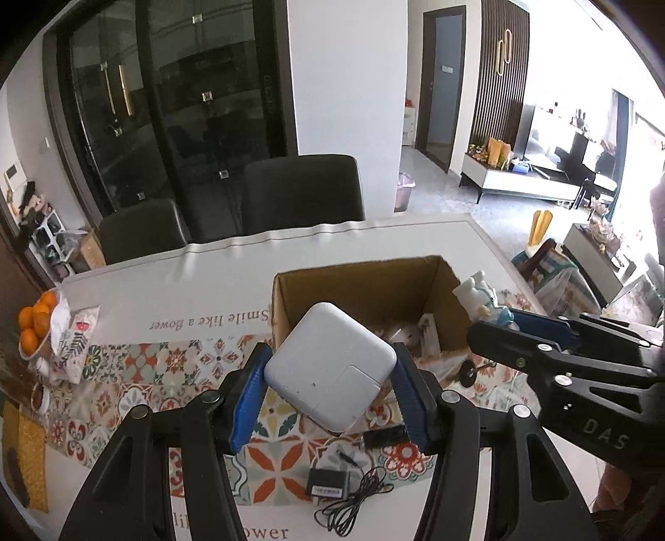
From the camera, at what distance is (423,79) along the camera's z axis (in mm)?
2401

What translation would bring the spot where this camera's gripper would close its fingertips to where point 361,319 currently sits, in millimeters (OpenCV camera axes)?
(51, 25, 281)

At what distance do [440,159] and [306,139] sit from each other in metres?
2.419

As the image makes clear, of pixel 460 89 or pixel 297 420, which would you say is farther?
pixel 460 89

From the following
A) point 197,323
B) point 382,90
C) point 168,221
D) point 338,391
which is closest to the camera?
point 338,391

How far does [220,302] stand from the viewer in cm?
48.7

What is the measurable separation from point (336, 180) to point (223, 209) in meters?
1.086

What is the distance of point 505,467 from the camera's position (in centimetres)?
4.8

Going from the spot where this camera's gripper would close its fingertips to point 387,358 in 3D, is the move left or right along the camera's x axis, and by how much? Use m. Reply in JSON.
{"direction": "right", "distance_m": 0.024}

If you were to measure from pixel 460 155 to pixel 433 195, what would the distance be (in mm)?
642

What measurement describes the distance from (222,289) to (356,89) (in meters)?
1.189

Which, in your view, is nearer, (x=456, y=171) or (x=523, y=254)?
(x=523, y=254)

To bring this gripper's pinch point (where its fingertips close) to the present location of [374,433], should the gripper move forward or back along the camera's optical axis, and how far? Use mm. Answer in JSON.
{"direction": "forward", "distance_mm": 169}

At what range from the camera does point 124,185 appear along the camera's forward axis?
1.256m

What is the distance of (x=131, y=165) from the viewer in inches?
45.93

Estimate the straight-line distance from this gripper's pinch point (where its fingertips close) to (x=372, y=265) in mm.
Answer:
216

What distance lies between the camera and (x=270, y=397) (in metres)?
0.359

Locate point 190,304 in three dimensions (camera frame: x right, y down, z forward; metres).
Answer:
(-0.294, 0.046, 0.485)

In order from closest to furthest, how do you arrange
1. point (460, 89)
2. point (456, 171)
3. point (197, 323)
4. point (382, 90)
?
1. point (197, 323)
2. point (382, 90)
3. point (460, 89)
4. point (456, 171)

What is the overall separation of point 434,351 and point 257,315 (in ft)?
1.036

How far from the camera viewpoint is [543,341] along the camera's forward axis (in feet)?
0.280

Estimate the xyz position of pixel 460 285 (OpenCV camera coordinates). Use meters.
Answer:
(0.073, 0.001, 0.129)

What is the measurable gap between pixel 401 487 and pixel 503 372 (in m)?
0.263

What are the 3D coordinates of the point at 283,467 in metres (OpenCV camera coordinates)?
(-0.065, 0.257, 0.286)

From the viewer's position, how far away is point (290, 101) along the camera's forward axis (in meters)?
1.031

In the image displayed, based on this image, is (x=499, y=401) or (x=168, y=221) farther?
(x=168, y=221)

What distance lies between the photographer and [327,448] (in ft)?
1.005
